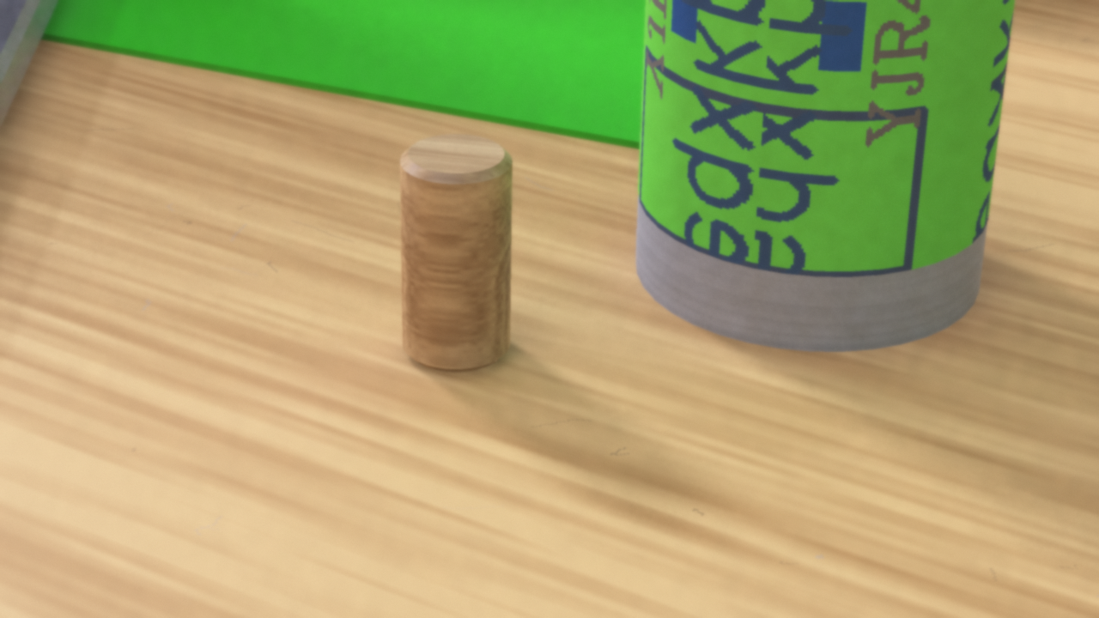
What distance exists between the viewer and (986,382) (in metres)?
0.397

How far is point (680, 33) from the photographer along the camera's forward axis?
0.393 m

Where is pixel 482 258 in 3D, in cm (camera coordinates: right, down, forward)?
(-1.1, -0.9, 38.6)

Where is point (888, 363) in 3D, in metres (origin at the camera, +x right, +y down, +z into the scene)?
(0.060, 0.010, 0.402)

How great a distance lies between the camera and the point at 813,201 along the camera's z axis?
1.285 ft

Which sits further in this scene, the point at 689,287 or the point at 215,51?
the point at 215,51

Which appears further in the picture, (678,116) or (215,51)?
(215,51)

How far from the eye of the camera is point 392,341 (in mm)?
406

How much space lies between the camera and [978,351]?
40.7 cm

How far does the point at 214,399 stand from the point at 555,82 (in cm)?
15.2

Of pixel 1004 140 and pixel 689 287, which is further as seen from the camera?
pixel 1004 140

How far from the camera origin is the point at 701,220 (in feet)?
1.322

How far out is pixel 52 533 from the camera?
1.147ft

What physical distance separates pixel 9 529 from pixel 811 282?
14.3 cm

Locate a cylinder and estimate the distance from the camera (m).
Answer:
[456, 251], 0.384 m

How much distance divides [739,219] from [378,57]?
5.87 inches

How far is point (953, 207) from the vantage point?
1.316 feet

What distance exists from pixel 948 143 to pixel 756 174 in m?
0.034
